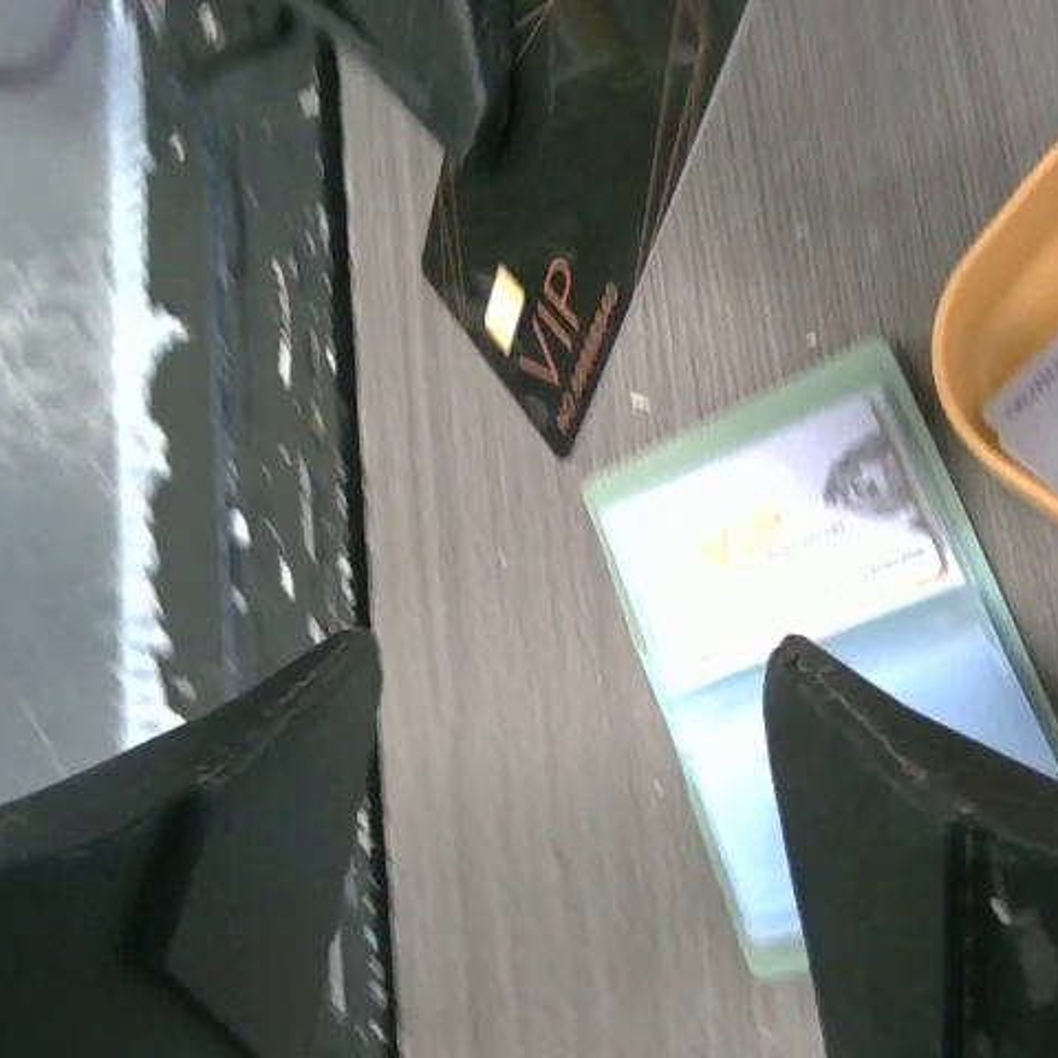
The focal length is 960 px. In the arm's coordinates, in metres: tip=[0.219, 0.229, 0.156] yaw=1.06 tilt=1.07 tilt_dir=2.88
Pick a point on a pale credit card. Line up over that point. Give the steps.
Pale credit card: pixel (779, 545)
Spot straight below the gripper: (776, 668)
Error right in the image ~ 0.004 m
Error up in the image ~ 0.036 m
Image right, in the arm's axes = (cos(yaw), sin(yaw)) = (cos(1.06), sin(1.06)) = (0.489, 0.872)
Image up, in the arm's axes = (-sin(yaw), cos(yaw)) = (-0.872, 0.489)
Move = error right * image right + error up * image up = 0.004 * (0.489, 0.872) + 0.036 * (-0.872, 0.489) = (-0.029, 0.021) m
New position = tip + move = (0.219, 0.229) + (-0.029, 0.021) = (0.190, 0.250) m
Length of the move = sqrt((-0.029)**2 + 0.021**2) = 0.036 m
Already lined up (within 0.02 m)? 0.036 >= 0.02, so no
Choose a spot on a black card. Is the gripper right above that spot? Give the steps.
Black card: pixel (545, 219)
Spot straight below the gripper: (776, 668)
Error right in the image ~ 0.007 m, after correcting for the viewing angle (in raw pixels, the point is left of the landing spot)
Error up in the image ~ 0.061 m
Image right, in the arm's axes = (cos(yaw), sin(yaw)) = (cos(1.06), sin(1.06)) = (0.489, 0.872)
Image up, in the arm's axes = (-sin(yaw), cos(yaw)) = (-0.872, 0.489)
Move = error right * image right + error up * image up = 0.007 * (0.489, 0.872) + 0.061 * (-0.872, 0.489) = (-0.050, 0.036) m
New position = tip + move = (0.219, 0.229) + (-0.050, 0.036) = (0.169, 0.265) m
Length of the move = sqrt((-0.050)**2 + 0.036**2) = 0.062 m
Lined up (within 0.02 m)? 0.062 >= 0.02, so no
